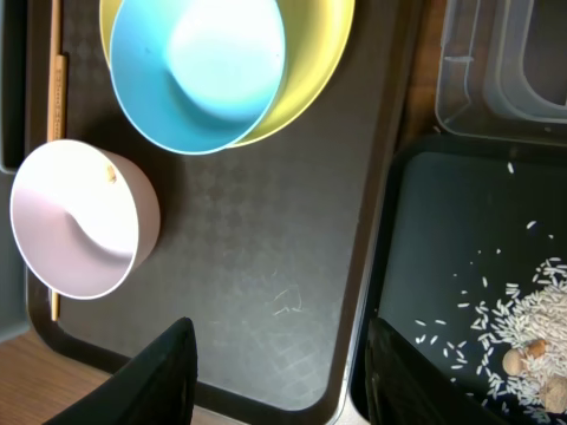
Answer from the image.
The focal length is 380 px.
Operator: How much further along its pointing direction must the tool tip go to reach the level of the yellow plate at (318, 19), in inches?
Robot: 8.0 inches.
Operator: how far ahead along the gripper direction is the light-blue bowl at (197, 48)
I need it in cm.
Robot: 22.7 centimetres.
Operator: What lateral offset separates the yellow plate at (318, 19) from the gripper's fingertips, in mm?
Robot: Right by 26 millimetres.
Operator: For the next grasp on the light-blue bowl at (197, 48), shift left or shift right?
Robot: Left.
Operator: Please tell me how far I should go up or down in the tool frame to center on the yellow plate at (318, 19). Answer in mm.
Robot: Up by 81 millimetres.
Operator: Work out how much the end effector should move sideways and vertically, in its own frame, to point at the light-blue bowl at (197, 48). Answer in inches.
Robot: Left by 2.3 inches, up by 2.5 inches.
